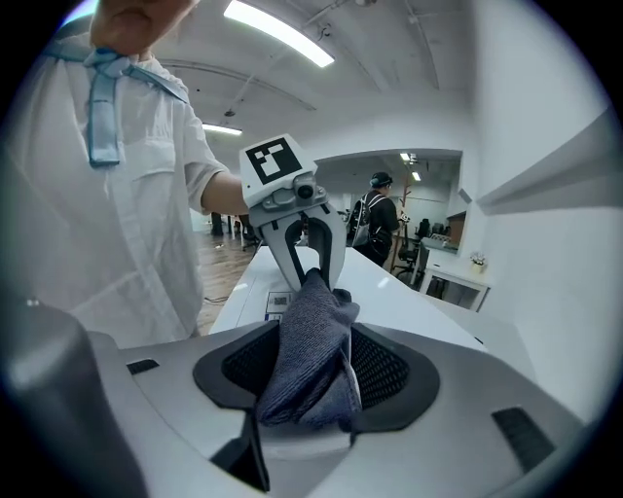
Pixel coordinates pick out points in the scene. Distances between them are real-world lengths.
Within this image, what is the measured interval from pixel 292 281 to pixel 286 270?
0.013 meters

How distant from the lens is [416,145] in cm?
150.4

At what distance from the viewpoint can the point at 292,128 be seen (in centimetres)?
292.4

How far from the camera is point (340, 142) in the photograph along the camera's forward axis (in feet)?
7.427

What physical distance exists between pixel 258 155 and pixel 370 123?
9.048 feet

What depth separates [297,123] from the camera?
2787 millimetres

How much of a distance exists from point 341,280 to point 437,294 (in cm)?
257.5

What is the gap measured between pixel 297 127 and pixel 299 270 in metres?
3.978

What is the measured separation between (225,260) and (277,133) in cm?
339.3

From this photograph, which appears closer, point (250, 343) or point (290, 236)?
point (250, 343)

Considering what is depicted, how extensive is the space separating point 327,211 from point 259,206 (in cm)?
8.6

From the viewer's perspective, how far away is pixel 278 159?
0.152 metres

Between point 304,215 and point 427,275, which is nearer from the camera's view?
point 304,215

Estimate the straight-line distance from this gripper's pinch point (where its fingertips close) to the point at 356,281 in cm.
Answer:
19.8

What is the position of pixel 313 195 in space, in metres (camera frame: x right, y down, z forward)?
(0.001, -0.067, 0.168)

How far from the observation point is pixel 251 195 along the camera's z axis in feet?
0.490

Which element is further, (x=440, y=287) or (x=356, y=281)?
(x=440, y=287)

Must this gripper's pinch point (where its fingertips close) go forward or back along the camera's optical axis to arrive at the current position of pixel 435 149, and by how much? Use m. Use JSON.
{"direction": "forward", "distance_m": 1.253}

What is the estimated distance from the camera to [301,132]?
9.162 ft

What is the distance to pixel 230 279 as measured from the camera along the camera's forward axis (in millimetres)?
2192

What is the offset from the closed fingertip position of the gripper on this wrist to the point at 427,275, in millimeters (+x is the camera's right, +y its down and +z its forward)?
(1004, 152, 975)

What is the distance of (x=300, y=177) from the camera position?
156 millimetres

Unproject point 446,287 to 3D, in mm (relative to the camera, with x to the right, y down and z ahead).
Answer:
(1880, 498, 1627)

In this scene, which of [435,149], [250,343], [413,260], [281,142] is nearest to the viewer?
[250,343]

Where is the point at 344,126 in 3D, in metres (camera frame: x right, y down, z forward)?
(0.554, -2.235, 2.127)

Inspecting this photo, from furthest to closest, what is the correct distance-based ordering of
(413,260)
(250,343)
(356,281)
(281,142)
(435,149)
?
(413,260) → (435,149) → (356,281) → (281,142) → (250,343)

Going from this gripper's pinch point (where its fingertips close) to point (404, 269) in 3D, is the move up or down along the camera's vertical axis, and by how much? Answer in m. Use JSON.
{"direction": "down", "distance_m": 0.292}
